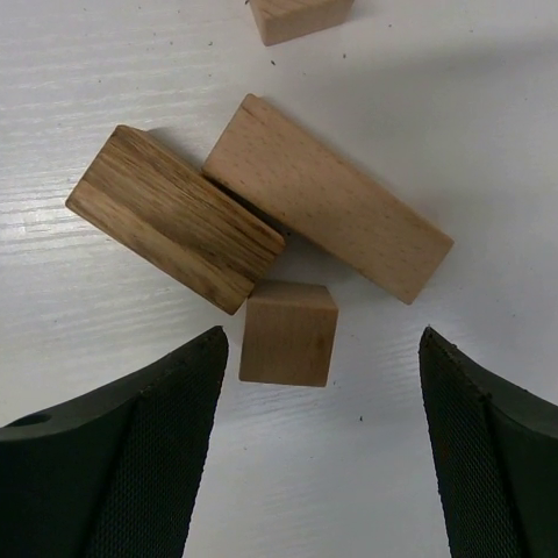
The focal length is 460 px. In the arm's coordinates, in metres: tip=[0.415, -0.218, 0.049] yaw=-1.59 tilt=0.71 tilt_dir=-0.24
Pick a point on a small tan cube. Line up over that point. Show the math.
Small tan cube: at (293, 316)
Spot straight below the gripper: (317, 330)
Offset right in the picture ≈ -0.008 m
Offset up in the picture ≈ 0.005 m
Picture right, in the arm's axes = (cos(yaw), sin(yaw)) = (cos(-1.59), sin(-1.59)) = (-0.019, -1.000)
Picture up, in the arm's axes = (-sin(yaw), cos(yaw)) = (1.000, -0.019)
Move = offset right * picture right + offset up * picture up = -0.008 * (-0.019, -1.000) + 0.005 * (1.000, -0.019) = (0.005, 0.008) m
New position = tip + move = (0.415, -0.218) + (0.005, 0.008) = (0.420, -0.210) m
Length of the move = sqrt(0.005^2 + 0.008^2) = 0.009 m
Lined up before moving (within 0.02 m)? 0.009 < 0.02, so yes
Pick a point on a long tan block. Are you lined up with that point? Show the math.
Long tan block: at (264, 157)
Spot straight below the gripper: (317, 330)
Offset right in the picture ≈ -0.016 m
Offset up in the picture ≈ 0.057 m
Picture right, in the arm's axes = (cos(yaw), sin(yaw)) = (cos(-1.59), sin(-1.59)) = (-0.019, -1.000)
Picture up, in the arm's axes = (-sin(yaw), cos(yaw)) = (1.000, -0.019)
Move = offset right * picture right + offset up * picture up = -0.016 * (-0.019, -1.000) + 0.057 * (1.000, -0.019) = (0.057, 0.015) m
New position = tip + move = (0.415, -0.218) + (0.057, 0.015) = (0.472, -0.203) m
Length of the move = sqrt(0.057^2 + 0.015^2) = 0.059 m
Lined up (within 0.02 m)? 0.059 >= 0.02, so no
